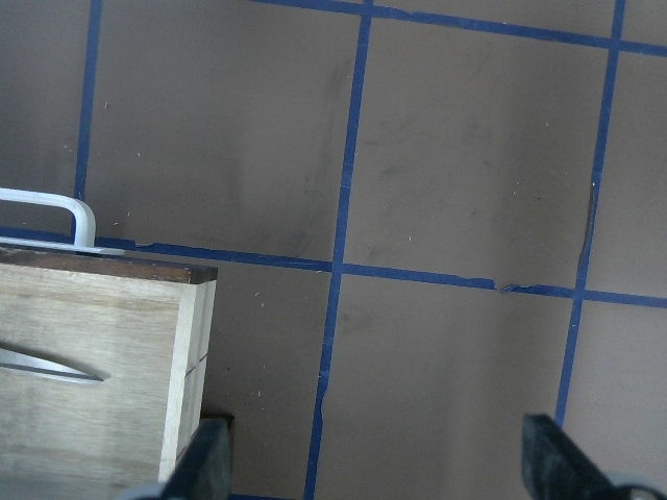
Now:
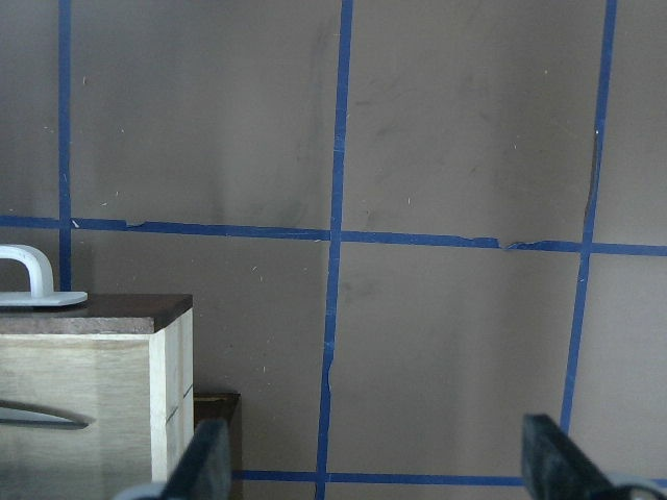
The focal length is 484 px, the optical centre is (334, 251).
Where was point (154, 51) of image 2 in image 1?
[176, 82]
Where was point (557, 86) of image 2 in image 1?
[557, 139]
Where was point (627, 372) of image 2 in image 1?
[614, 418]
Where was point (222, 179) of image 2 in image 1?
[231, 207]
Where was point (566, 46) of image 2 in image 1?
[567, 101]
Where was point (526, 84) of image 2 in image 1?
[528, 135]
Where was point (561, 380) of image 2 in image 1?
hidden
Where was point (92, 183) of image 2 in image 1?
[105, 203]
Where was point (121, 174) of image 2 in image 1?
[134, 196]
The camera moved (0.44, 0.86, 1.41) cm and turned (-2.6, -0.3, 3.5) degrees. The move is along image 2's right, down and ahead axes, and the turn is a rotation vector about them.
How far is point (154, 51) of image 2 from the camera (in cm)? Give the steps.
Match in image 1: (176, 82)
Lens distortion: small
Without the rotation = (176, 82) rotated by (2.6, 0.3, -3.5) degrees = (165, 67)
Parallax in y = 67 - 51 = 16 px
Pixels from centre = 67 - 251 = -184 px
Depth = (focal length * move down - pixels from centre * move ahead) / parallax = (484 * 0.86 - (-184) * 1.41) / 16 = (416.24 - (-259.44)) / 16 = 675.68 / 16 = 42.2 cm
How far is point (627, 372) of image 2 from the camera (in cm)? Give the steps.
Match in image 1: (614, 418)
Lens distortion: small
Without the rotation = (614, 418) rotated by (2.6, 0.3, -3.5) degrees = (622, 377)
Parallax in x = 622 - 627 = -5 px, too small to triangulate
Depth: about 47.3 cm
